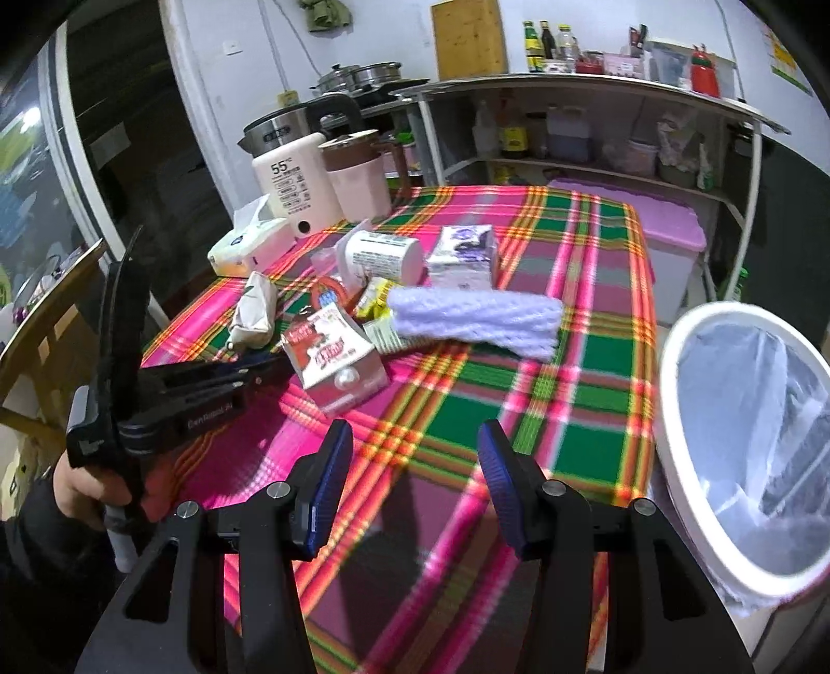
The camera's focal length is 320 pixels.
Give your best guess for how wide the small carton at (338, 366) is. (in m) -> 0.049 m
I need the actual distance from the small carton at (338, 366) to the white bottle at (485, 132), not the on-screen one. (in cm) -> 119.0 cm
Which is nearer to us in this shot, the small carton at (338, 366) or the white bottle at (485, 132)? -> the small carton
